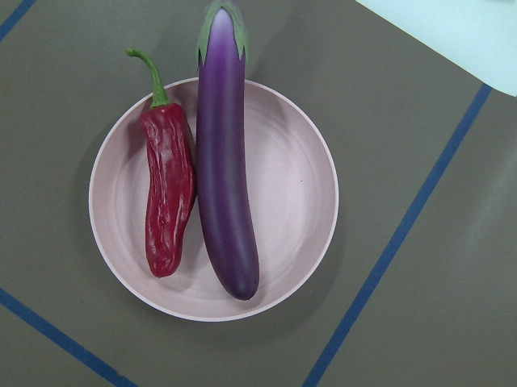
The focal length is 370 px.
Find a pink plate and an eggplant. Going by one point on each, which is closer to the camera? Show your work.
Pink plate: at (289, 165), depth ≈ 32.4 cm
Eggplant: at (227, 225), depth ≈ 28.0 cm
Depths: 28.0 < 32.4
Closer to the camera: eggplant
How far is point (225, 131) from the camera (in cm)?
27.9
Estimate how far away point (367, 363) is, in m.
0.31
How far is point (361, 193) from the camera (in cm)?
32.9
